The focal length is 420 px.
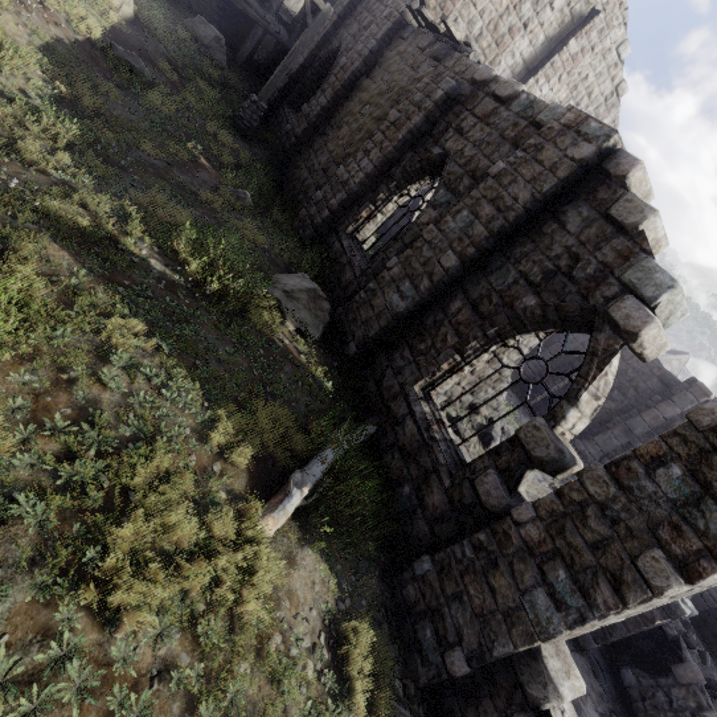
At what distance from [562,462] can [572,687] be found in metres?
2.55

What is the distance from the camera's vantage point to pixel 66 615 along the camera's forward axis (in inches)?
124

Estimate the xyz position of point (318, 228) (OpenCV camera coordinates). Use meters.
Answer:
(-1.14, -3.66, 11.61)

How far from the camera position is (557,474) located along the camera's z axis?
6270 mm

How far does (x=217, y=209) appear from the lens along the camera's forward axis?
9.57m

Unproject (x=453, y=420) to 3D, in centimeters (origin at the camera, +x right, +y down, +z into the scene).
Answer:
(246, 159, 1132)

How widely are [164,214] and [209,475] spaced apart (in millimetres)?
5004

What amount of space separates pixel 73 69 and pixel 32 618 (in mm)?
11385

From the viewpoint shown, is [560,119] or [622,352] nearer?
[560,119]

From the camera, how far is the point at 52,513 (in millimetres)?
3261

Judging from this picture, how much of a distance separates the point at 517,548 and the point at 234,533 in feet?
11.4

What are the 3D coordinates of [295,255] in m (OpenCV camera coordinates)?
(-1.55, -2.52, 10.19)

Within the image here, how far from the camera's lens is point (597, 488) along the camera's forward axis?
16.9ft

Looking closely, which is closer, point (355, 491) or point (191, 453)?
point (191, 453)

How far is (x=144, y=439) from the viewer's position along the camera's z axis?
4373 millimetres

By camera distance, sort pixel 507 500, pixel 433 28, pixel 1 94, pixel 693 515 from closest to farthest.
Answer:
pixel 693 515, pixel 507 500, pixel 1 94, pixel 433 28

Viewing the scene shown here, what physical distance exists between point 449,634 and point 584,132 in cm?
779

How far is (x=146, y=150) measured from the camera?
31.5 ft

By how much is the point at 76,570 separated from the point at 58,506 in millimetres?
521

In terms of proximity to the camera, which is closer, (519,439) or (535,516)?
(535,516)

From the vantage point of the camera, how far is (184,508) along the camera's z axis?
13.4ft

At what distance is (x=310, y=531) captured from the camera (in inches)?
219

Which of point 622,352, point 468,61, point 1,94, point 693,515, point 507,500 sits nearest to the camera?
point 693,515
